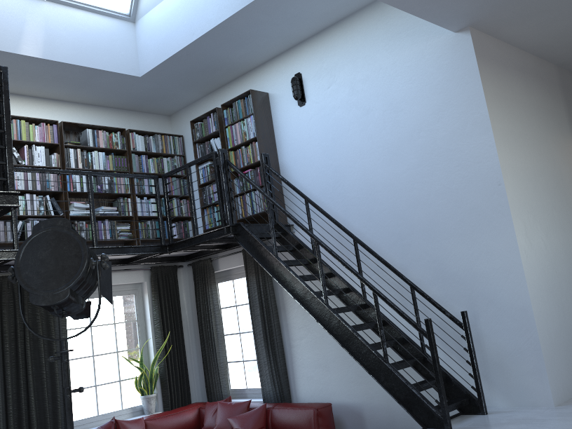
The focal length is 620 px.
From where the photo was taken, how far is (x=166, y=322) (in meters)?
7.96

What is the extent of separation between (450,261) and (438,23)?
213cm

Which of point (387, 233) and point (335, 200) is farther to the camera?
point (335, 200)

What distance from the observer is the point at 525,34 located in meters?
5.95

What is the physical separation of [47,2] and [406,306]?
16.3ft

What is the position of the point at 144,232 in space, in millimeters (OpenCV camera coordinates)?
(-1777, 223, 7820)

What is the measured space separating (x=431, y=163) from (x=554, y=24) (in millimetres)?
1762

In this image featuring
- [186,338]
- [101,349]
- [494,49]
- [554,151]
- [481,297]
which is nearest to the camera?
[481,297]

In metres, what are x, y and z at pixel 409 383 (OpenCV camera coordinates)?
(0.98, 1.34, 5.00)

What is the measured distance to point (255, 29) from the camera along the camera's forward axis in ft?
21.4

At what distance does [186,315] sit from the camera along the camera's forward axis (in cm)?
832

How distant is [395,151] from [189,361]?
4037 millimetres

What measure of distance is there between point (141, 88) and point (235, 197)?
183 centimetres

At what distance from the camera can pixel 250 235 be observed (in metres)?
6.33

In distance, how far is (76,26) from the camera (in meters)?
6.82

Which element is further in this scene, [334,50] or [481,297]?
[334,50]

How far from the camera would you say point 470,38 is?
18.2ft

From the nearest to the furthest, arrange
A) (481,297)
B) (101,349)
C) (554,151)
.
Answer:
(481,297), (554,151), (101,349)

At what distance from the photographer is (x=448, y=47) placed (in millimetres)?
5693

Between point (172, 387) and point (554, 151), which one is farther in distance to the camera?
point (172, 387)

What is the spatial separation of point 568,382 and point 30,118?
6.11 m

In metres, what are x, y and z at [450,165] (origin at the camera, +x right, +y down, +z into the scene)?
(1.51, -0.45, 5.69)

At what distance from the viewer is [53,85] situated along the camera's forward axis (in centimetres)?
716
